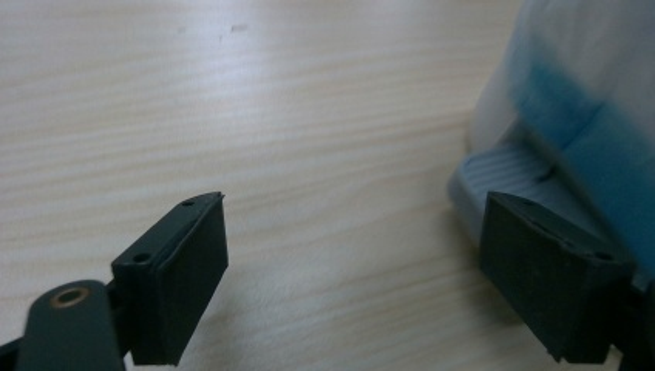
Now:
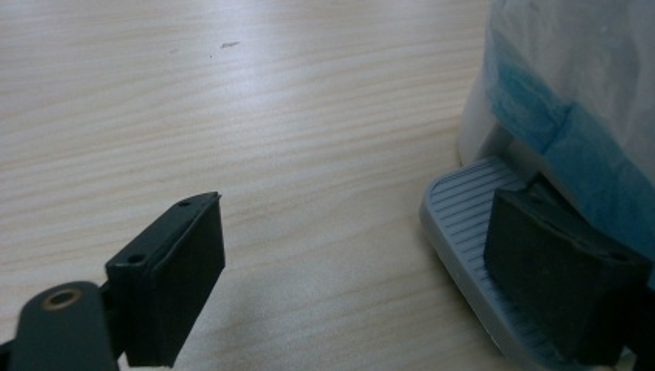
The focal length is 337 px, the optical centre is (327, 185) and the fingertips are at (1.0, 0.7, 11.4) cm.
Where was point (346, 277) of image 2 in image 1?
[365, 262]
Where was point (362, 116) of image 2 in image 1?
[373, 107]
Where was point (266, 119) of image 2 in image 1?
[278, 106]
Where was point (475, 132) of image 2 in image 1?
[491, 126]
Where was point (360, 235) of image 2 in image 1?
[380, 221]
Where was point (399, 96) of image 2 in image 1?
[409, 90]
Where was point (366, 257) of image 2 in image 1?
[386, 243]
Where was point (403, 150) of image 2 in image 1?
[417, 142]
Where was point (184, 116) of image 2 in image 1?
[196, 98]
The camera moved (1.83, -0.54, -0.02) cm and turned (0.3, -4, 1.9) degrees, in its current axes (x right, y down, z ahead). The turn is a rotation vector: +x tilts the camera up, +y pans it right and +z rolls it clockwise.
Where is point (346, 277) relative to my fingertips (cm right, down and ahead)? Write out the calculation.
Match in image 1: (365, 262)
Lens distortion: small
Corrected for the turn = (365, 262) rotated by (-0.3, 4, -1.9) degrees = (392, 263)
Parallax in x = 392 - 346 = 46 px
Pixels from centre = 392 - 327 = 65 px
Depth = (focal length · move right - pixels from centre · move ahead) / parallax = (337 · 1.83 - 65 · (-0.02)) / 46 = (616.71 - (-1.3)) / 46 = 618.01 / 46 = 13.4 cm
Right of the camera = (x - centre x) · depth / focal length = (346 - 327) · 13.4 / 337 = 0.8 cm
Down from the camera = (y - centre y) · depth / focal length = (277 - 185) · 13.4 / 337 = 3.7 cm
From the fingertips = (right, down, depth) - fingertips = (0.8, 3.7, 13.4) - (1.0, 0.7, 11.4) = (-0.2, 3.0, 2.0) cm
Would closing now pinch that exact spot? no
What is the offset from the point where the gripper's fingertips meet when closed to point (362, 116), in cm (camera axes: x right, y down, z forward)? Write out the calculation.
Match in image 1: (373, 107)
Lens distortion: small
Corrected for the turn = (373, 107) rotated by (-0.3, 4, -1.9) degrees = (395, 106)
Parallax in x = 395 - 362 = 33 px
Pixels from centre = 395 - 327 = 68 px
Depth = (focal length · move right - pixels from centre · move ahead) / parallax = (337 · 1.83 - 68 · (-0.02)) / 33 = (616.71 - (-1.36)) / 33 = 618.07 / 33 = 18.7 cm
Right of the camera = (x - centre x) · depth / focal length = (362 - 327) · 18.7 / 337 = 1.9 cm
Down from the camera = (y - centre y) · depth / focal length = (116 - 185) · 18.7 / 337 = -3.8 cm
From the fingertips = (right, down, depth) - fingertips = (1.9, -3.8, 18.7) - (1.0, 0.7, 11.4) = (0.9, -4.5, 7.3) cm
Would closing now pinch that exact spot? no
